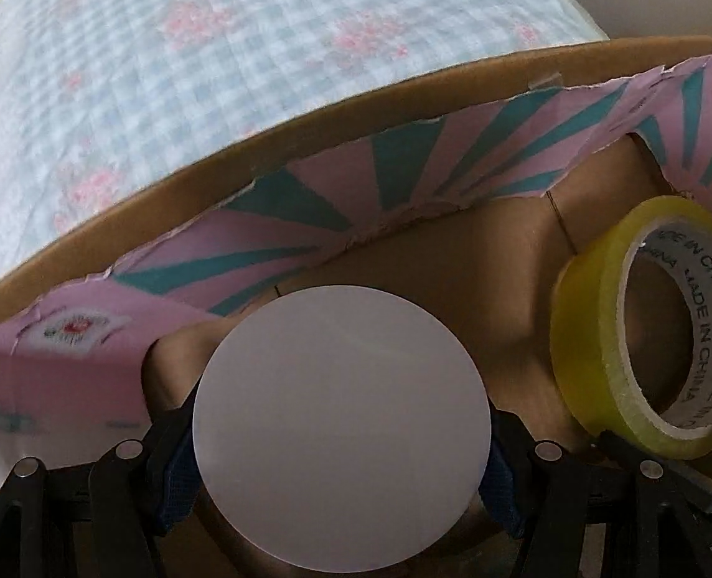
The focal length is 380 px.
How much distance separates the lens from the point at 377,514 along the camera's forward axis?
0.222ft

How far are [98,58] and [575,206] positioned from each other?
0.30 m

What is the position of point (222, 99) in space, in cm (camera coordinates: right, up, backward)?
(-6.8, 9.7, -17.2)

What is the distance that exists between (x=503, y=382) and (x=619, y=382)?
60 mm

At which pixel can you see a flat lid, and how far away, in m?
(343, 425), 0.075 m

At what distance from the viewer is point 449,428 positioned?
0.08 metres

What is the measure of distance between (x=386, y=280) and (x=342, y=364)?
8.3 cm

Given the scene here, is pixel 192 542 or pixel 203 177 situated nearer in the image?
pixel 203 177

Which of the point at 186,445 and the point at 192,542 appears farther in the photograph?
the point at 192,542

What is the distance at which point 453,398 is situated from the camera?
8.0 cm

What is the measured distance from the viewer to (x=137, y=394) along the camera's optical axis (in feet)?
0.49

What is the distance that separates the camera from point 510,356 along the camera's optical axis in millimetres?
158

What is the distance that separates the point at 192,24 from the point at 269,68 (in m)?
0.07

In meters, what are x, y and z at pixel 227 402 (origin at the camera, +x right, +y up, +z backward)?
(-0.027, -0.024, -0.075)

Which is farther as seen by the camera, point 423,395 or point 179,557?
point 179,557

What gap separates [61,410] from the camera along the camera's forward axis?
106 millimetres

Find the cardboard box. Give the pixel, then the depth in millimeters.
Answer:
(228, 158), 73 millimeters

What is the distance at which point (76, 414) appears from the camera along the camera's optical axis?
11.3 cm

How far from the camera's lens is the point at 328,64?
17.5 centimetres
